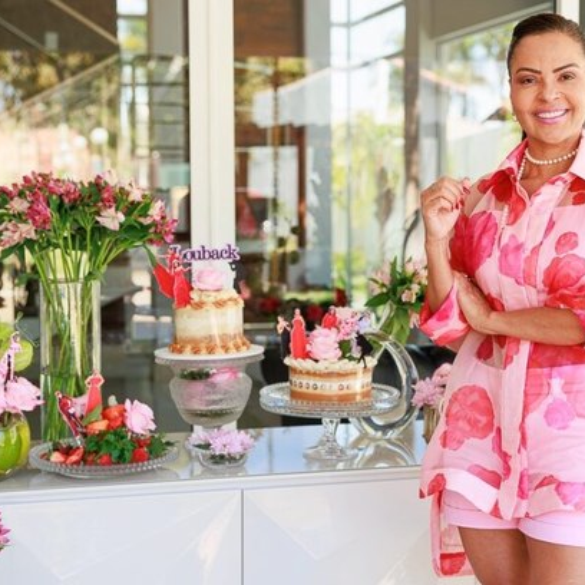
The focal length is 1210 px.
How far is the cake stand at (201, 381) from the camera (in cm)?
280.3
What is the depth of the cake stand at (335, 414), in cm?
285.2
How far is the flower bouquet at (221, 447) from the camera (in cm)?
273.2
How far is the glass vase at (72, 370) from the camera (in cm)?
284.8
